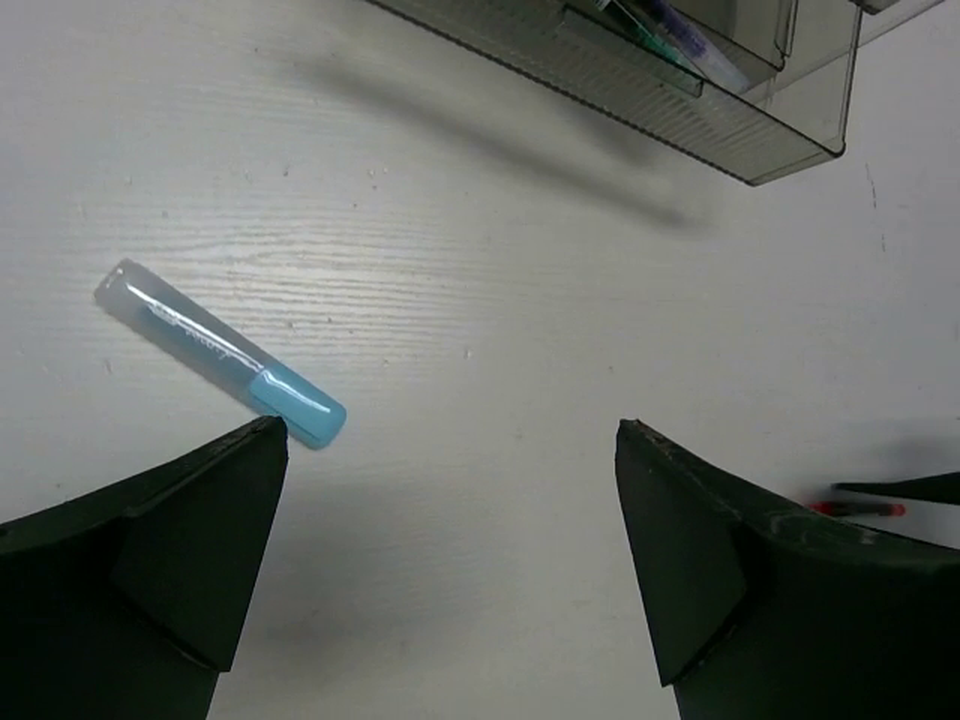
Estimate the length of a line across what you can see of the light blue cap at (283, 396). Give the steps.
True span ≈ 4.4 cm
Edges: (255, 376), (336, 433)
Span in the image = √((336 − 255)² + (433 − 376)²) = 99 px
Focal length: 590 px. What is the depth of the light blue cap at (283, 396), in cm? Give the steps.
Distance from the camera = focal length × true span ÷ span in the image = 590 × 4.4 ÷ 99 = 26.2 cm
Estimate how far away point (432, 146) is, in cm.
31.1
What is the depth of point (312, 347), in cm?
28.5
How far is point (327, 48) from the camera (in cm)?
29.3
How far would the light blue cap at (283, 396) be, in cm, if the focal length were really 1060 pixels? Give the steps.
Distance from the camera = focal length × true span ÷ span in the image = 1060 × 4.4 ÷ 99 = 47.1 cm
